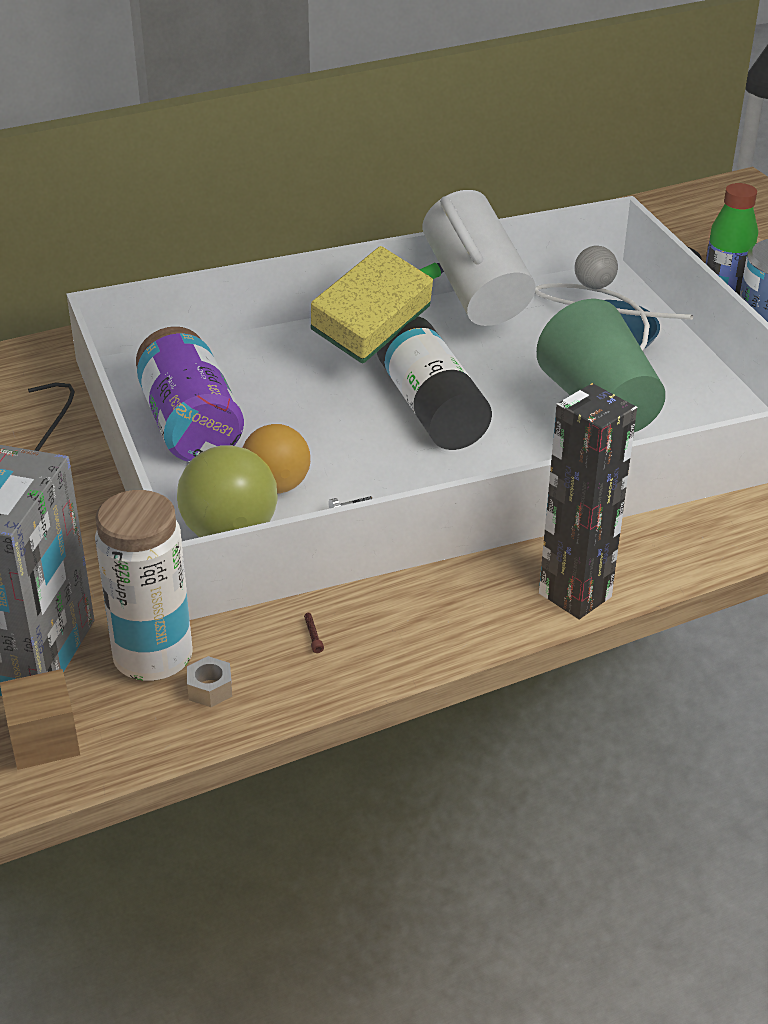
Which one is closer up, the sponge near column 371, row 304 or the block near column 40, row 719?
The block.
Check: the point at column 640, row 491 nearer than 3 metres to camera?
Yes.
If I'm looking through this camera, how far away is the bolt near column 316, row 642? Answer in m.
Roughly 1.15 metres from the viewpoint.
whether the point at column 685, row 356 is farther from the viewer than the cup near column 600, row 357
Yes.
The point at column 169, row 878 — depth? Answer in m.
Approximately 1.93 metres.
Looking at this photo, what's the depth of the point at column 251, row 497? Answer in m.
Somewhere near 1.20 metres.
